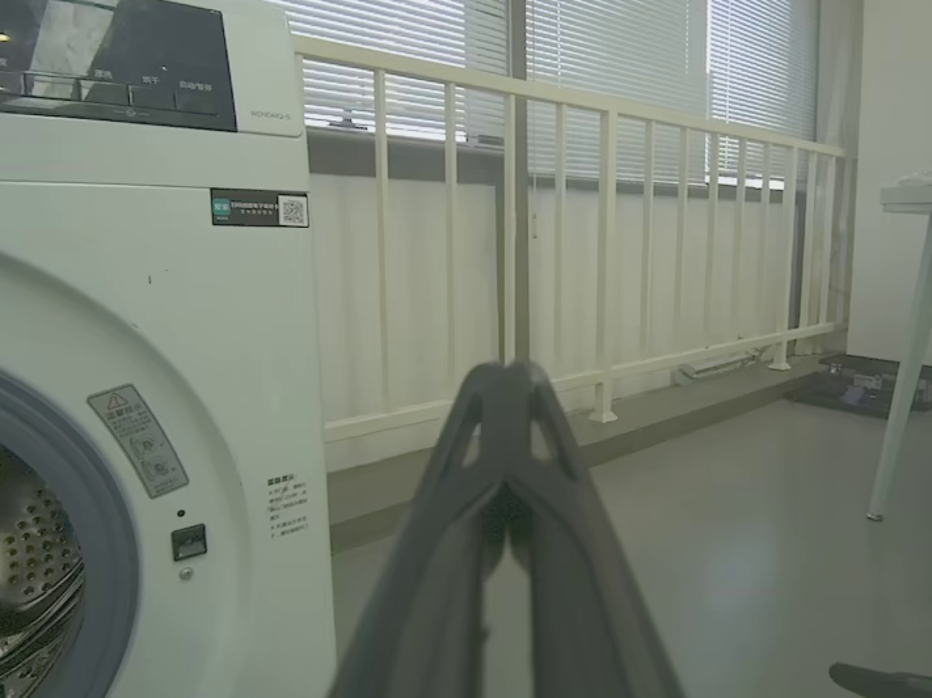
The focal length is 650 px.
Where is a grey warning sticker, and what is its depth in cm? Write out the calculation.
Pixel: (123, 413)
Edge pixels: (108, 390), (175, 490)
Span in the image = √((175 − 108)² + (490 − 390)²) = 120 px
Physical span ≈ 7.9 cm
Depth = focal length × physical span / span in the image = 650 × 7.9 / 120 = 42.8 cm
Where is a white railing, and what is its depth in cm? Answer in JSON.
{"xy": [793, 157], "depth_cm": 214.6}
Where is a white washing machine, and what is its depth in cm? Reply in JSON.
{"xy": [47, 301], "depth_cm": 36.4}
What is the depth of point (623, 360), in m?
1.779
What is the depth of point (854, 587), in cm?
109.4
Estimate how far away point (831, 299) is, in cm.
232.6
